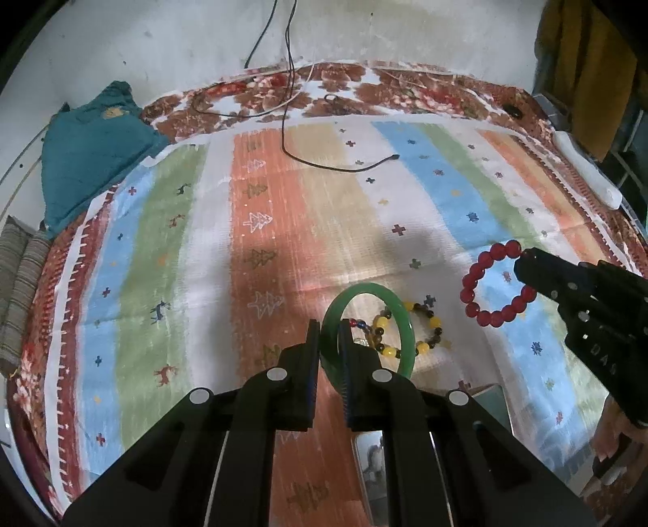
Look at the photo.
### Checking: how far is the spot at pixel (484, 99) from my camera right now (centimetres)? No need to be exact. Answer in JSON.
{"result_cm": 65}

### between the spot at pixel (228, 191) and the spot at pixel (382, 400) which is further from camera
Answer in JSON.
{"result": "spot at pixel (228, 191)"}

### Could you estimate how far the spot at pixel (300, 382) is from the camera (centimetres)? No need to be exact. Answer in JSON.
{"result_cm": 8}

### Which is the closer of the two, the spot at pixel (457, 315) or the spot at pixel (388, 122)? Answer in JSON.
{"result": "spot at pixel (457, 315)"}

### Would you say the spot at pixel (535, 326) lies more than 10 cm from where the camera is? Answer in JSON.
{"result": true}

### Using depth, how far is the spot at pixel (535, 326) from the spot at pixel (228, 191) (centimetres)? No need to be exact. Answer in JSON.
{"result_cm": 52}

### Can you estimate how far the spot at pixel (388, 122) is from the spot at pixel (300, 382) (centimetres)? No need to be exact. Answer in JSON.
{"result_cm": 62}

